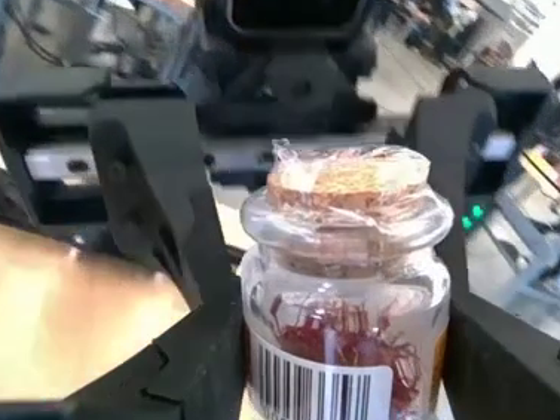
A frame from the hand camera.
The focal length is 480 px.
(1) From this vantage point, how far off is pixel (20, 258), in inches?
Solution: It's roughly 21.2 in from the lens.
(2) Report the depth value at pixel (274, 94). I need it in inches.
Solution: About 6.6 in.
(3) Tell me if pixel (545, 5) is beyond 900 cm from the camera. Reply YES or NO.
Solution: NO
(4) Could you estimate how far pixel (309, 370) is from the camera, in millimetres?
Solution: Estimated at 78 mm.
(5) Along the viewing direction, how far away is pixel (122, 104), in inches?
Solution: Depth: 5.4 in.
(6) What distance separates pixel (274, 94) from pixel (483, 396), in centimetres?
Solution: Roughly 12.1 cm in a straight line.
